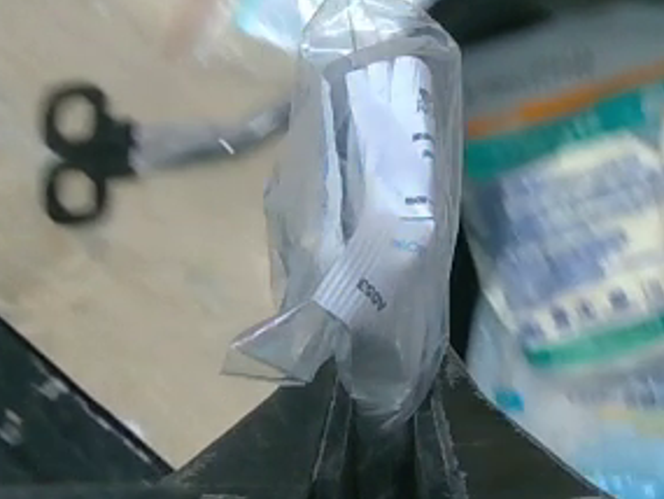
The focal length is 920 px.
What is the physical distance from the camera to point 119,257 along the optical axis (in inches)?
15.81

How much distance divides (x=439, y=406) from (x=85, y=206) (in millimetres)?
330

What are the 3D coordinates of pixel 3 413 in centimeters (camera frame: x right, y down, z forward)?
(-14.6, 7.3, 41.9)

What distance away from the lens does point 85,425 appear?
15.92 inches

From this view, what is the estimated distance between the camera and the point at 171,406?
0.392m

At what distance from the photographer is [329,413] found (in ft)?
0.332

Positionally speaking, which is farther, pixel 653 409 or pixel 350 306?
pixel 653 409

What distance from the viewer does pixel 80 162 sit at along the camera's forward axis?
40.8cm

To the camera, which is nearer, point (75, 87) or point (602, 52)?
point (602, 52)

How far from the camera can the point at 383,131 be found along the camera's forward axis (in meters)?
0.115

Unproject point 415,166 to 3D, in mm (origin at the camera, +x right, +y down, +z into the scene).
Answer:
(10, -10, 113)

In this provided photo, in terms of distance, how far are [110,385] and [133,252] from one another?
58 millimetres

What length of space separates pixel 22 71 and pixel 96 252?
0.301 feet

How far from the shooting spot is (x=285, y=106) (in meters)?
0.373

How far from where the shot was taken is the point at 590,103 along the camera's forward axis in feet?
0.947

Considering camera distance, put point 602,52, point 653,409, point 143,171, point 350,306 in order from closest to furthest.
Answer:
point 350,306 < point 602,52 < point 653,409 < point 143,171

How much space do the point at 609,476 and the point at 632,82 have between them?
134 millimetres

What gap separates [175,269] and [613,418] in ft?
0.616

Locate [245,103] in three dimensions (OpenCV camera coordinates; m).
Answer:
(-0.035, -0.060, 0.380)

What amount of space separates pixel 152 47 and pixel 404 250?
1.027 feet

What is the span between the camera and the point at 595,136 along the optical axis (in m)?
0.293

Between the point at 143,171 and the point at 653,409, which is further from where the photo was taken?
the point at 143,171

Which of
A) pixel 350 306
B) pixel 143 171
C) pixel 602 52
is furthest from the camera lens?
pixel 143 171
